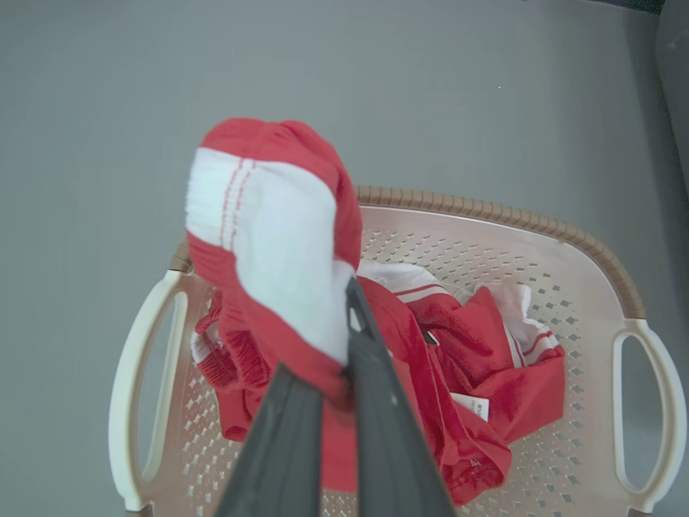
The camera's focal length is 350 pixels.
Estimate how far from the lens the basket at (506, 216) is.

25.4 cm

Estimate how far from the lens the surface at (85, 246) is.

34.1 cm

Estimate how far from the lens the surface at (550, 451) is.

25.1 cm

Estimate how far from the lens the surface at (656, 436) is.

38.6 cm

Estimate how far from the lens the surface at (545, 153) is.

44.1 cm

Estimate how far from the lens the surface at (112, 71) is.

37.7 cm

